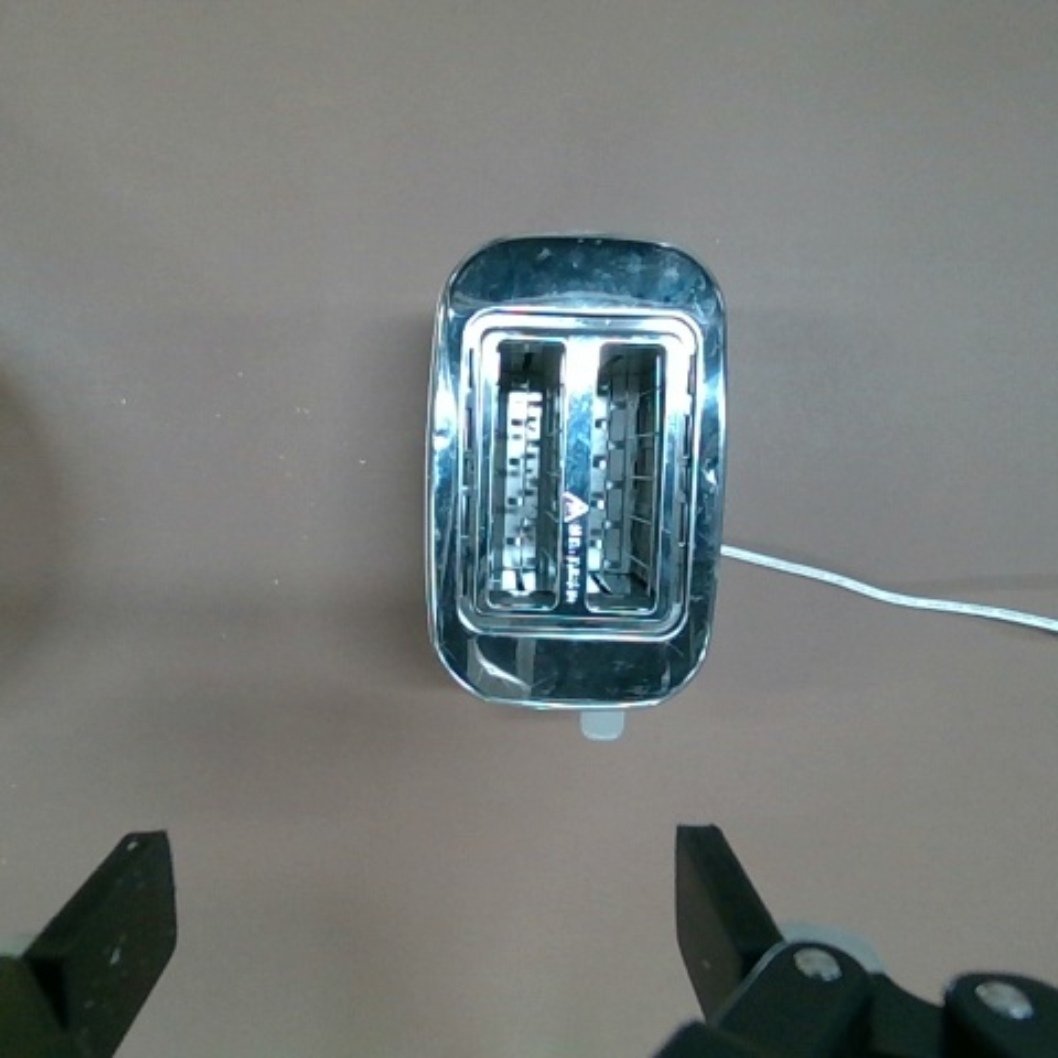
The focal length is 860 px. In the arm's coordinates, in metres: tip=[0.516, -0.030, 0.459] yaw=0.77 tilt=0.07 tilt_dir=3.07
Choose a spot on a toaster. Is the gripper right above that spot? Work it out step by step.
Toaster: pixel (576, 474)
Going straight down, the gripper lands at: (479, 610)
Gap right in the image ≈ 0.051 m
Gap up in the image ≈ 0.070 m
Image right, in the arm's axes = (cos(yaw), sin(yaw)) = (cos(0.77), sin(0.77)) = (0.718, 0.696)
Image up, in the arm's axes = (-sin(yaw), cos(yaw)) = (-0.696, 0.718)
Move = gap right * image right + gap up * image up = 0.051 * (0.718, 0.696) + 0.070 * (-0.696, 0.718) = (-0.012, 0.086) m
Target = tip + move = (0.516, -0.030) + (-0.012, 0.086) = (0.504, 0.056) m
Distance to move = sqrt((-0.012)^2 + 0.086^2) = 0.087 m
Lined up (within 0.02 m)? 0.087 >= 0.02, so no
